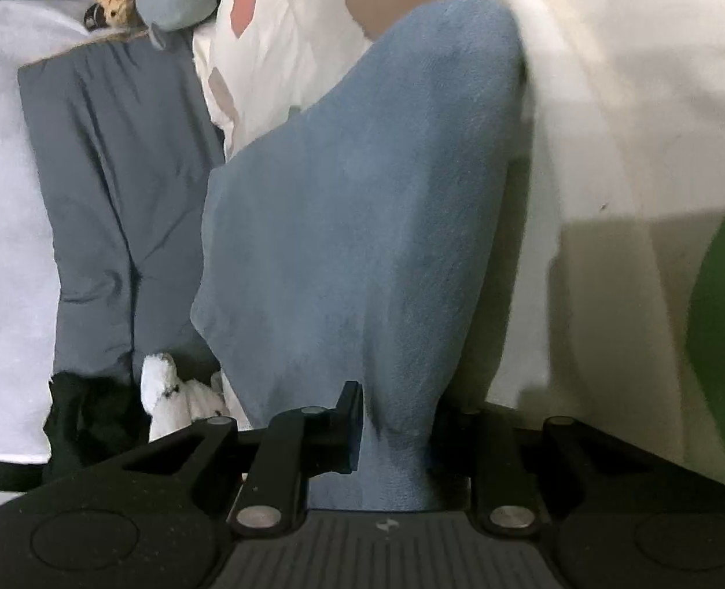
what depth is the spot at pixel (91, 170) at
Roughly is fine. I'd say 26 inches.
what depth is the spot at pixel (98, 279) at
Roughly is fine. I'd say 29 inches.
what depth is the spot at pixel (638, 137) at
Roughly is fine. I'd say 3 inches.
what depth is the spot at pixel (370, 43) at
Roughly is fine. I'd say 8 inches.
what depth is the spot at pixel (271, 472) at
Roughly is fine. I'd say 3 inches.
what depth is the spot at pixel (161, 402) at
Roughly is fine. I'd say 28 inches.
